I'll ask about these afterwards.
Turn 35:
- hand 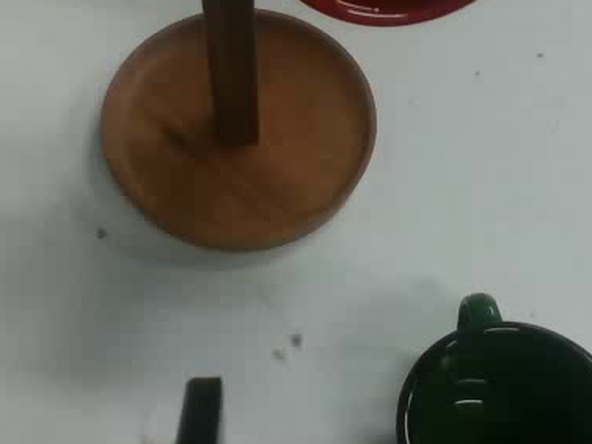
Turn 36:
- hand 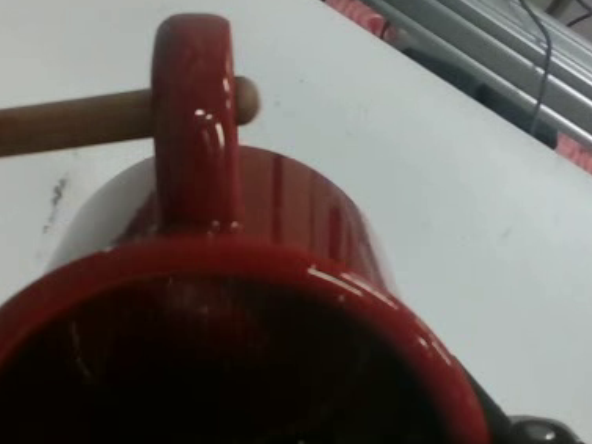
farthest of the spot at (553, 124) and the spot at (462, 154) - The spot at (553, 124)
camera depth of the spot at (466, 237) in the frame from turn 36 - 617 mm
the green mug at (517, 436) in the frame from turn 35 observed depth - 424 mm
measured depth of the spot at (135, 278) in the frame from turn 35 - 485 mm
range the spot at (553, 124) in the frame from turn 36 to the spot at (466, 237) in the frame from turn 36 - 329 mm
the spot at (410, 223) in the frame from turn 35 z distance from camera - 501 mm
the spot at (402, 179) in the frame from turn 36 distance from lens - 627 mm
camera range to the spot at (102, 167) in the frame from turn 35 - 516 mm
